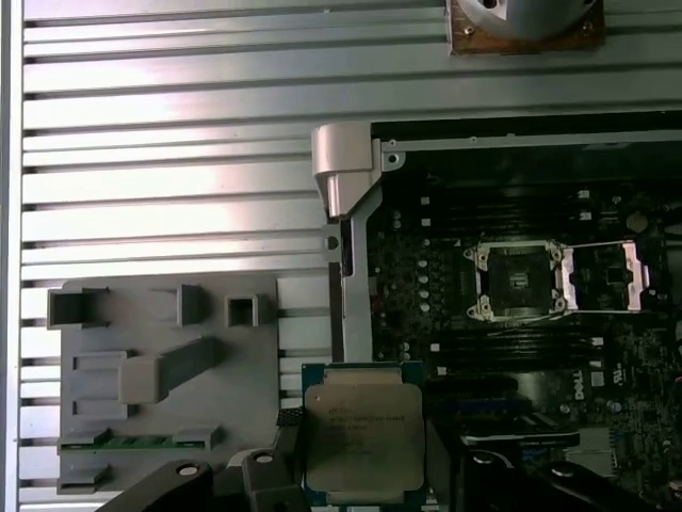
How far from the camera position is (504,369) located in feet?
1.29

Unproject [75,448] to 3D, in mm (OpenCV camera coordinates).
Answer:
(-246, 175, 390)

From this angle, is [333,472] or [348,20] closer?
[333,472]

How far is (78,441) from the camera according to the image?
38.8cm

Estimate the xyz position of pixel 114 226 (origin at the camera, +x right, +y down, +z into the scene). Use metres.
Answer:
(-0.231, -0.035, 0.434)

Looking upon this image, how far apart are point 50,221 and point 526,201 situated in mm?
481

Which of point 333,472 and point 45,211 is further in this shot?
point 45,211

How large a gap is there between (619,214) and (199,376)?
43.6 cm

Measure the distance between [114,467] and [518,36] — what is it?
0.58 m

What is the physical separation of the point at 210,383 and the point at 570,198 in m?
0.39

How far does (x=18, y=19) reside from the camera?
1.486 feet

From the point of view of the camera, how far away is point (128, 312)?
1.383 feet

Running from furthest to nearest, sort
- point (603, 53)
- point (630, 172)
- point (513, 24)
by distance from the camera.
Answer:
point (603, 53) → point (513, 24) → point (630, 172)

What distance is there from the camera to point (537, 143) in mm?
257

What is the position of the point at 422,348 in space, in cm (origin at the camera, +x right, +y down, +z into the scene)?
(7.8, 8.2, 39.6)

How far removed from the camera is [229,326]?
379 mm

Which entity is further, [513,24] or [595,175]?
[513,24]

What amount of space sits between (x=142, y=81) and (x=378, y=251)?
307 millimetres

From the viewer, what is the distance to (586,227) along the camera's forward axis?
40.1cm

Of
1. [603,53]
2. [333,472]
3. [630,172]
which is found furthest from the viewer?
[603,53]

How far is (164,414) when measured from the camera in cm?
41.3

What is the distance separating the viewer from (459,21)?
0.43 meters

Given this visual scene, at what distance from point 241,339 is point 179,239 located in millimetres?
121
